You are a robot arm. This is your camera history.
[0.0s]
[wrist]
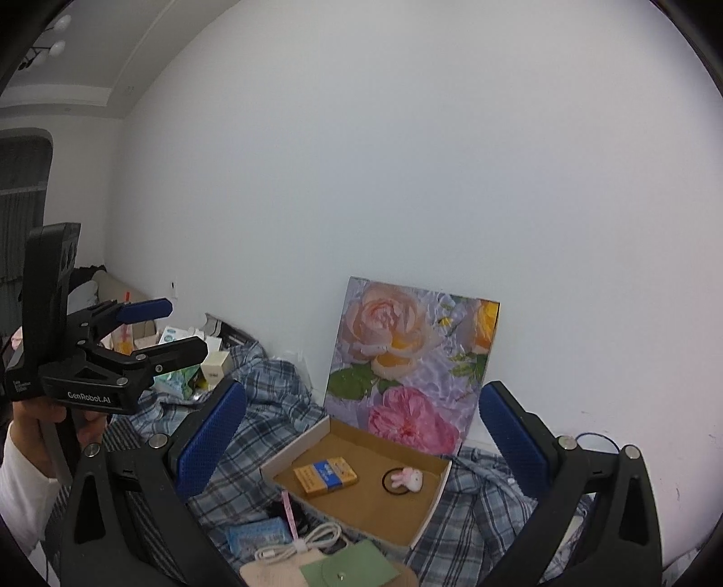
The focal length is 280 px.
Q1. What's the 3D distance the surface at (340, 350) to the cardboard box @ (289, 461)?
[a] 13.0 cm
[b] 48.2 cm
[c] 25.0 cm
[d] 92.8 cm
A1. c

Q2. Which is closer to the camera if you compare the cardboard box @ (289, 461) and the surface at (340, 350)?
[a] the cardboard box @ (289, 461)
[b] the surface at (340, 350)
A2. a

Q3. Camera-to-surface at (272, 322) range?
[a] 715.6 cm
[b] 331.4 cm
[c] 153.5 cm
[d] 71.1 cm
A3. d

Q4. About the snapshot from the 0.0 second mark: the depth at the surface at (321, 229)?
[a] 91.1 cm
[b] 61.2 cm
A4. b

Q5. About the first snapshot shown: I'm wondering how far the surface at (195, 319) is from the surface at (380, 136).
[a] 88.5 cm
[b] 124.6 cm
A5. a

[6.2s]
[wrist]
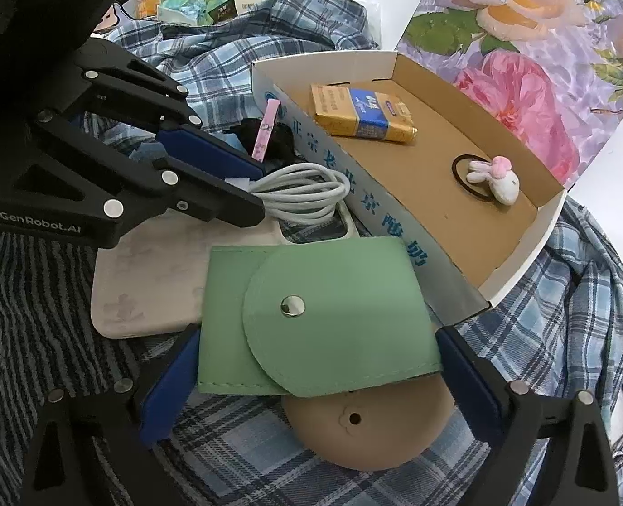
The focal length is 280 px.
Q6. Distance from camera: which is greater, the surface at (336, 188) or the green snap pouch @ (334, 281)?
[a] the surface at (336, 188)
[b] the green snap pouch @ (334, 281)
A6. a

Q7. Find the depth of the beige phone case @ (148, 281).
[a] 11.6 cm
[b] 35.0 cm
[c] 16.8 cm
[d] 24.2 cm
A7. a

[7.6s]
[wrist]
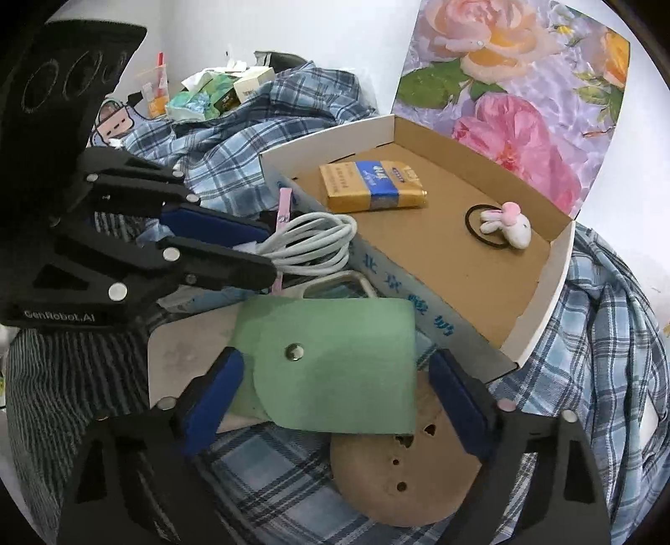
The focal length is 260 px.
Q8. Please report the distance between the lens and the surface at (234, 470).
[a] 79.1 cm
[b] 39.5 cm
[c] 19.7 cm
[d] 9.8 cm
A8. d

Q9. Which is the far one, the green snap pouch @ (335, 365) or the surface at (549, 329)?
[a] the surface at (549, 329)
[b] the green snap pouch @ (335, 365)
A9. a

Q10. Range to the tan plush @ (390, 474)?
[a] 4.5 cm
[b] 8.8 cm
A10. b

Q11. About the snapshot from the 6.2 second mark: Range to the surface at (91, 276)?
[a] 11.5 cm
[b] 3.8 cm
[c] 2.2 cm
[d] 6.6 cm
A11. a

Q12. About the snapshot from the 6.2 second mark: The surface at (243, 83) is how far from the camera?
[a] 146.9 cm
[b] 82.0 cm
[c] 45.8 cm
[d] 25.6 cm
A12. d

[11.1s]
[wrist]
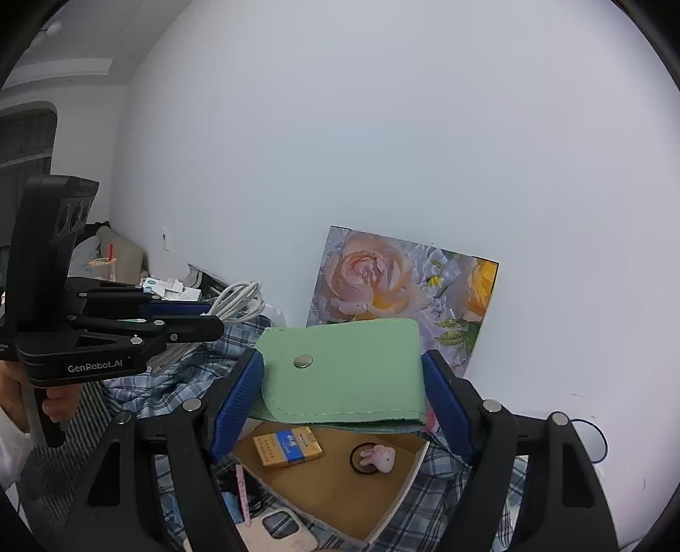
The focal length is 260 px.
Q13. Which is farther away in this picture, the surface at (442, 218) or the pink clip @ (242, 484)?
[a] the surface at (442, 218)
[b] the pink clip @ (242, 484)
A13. a

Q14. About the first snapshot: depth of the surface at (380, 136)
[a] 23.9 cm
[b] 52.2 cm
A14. b

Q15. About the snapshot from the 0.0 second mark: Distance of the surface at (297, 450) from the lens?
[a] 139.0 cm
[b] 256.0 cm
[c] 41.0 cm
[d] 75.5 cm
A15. c

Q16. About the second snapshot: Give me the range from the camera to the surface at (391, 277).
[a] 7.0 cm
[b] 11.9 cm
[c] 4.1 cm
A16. b

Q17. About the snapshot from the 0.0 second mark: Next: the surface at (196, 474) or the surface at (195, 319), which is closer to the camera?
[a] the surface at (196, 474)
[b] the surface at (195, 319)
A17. a

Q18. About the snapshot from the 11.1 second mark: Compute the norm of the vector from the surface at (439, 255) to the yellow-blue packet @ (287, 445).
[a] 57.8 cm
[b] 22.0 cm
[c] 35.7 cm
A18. c

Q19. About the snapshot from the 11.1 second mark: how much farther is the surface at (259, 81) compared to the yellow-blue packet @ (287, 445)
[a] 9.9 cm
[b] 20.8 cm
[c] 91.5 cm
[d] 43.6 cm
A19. b

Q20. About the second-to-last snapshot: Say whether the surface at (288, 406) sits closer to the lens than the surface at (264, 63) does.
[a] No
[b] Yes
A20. b

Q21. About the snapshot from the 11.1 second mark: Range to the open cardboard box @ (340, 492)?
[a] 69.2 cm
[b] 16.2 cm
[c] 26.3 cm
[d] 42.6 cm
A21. c

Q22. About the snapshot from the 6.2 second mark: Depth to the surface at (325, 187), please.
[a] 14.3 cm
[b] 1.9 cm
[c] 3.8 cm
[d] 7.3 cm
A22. a

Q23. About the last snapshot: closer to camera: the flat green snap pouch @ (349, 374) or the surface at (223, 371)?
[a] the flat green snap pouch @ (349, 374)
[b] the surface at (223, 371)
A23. a

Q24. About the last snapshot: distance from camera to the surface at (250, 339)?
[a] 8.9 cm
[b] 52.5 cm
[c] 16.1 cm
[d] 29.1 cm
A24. b

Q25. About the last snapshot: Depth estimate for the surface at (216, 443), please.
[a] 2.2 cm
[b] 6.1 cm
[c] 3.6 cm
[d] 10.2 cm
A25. b

